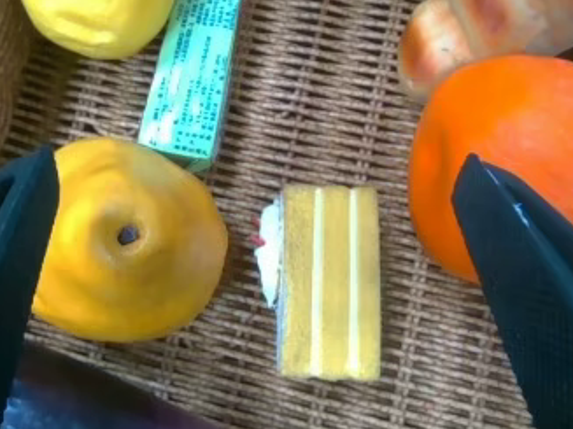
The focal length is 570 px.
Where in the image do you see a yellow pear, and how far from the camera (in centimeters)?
(132, 240), 13.7 centimeters

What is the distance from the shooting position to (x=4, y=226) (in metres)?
0.10

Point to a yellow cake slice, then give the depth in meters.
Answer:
(333,298), 0.191 meters

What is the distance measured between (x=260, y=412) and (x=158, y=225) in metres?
0.10

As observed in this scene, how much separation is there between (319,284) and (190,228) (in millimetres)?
54

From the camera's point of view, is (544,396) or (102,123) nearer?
(544,396)

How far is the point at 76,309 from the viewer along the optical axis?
15.8 cm

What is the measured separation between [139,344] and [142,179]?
9.2cm

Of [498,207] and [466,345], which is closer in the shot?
[498,207]

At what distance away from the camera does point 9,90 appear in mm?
215

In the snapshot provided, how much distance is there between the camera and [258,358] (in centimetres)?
21.8

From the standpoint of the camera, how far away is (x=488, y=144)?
0.16m

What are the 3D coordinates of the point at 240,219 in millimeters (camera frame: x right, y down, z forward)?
(-18, 2, 223)

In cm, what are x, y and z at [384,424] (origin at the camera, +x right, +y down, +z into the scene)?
(3.5, 7.7, 21.8)

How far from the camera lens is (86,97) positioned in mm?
228

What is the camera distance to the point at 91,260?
0.14 m

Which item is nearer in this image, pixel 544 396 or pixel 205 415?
pixel 544 396

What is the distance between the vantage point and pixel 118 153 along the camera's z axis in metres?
0.16

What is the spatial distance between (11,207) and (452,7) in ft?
0.53
